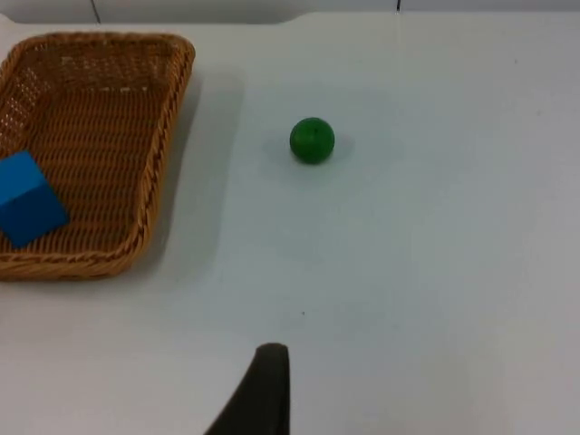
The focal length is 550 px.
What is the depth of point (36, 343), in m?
0.436
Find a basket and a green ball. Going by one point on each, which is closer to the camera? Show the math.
Basket: at (91, 100), depth: about 59.8 cm
Green ball: at (313, 135), depth: about 52.2 cm
Compare the depths: 52.2 < 59.8
Closer: green ball
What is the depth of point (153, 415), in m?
0.396
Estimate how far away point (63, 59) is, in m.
0.593
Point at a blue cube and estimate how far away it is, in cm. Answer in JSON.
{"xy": [31, 208], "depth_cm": 45.4}
